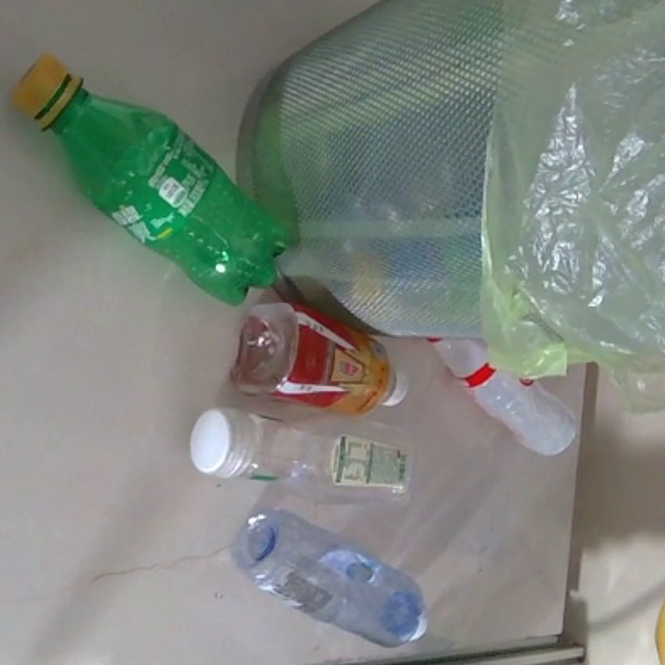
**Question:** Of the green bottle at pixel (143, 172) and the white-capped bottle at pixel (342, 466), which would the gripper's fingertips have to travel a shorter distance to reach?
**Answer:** The green bottle

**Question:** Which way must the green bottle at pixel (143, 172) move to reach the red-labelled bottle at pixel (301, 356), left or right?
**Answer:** Right

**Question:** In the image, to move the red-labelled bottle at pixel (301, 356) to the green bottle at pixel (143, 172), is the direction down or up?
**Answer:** Up

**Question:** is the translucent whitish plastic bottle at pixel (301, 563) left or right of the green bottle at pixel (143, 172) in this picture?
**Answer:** Right

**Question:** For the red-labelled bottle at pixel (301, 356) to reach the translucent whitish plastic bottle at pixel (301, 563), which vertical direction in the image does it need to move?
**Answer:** Down

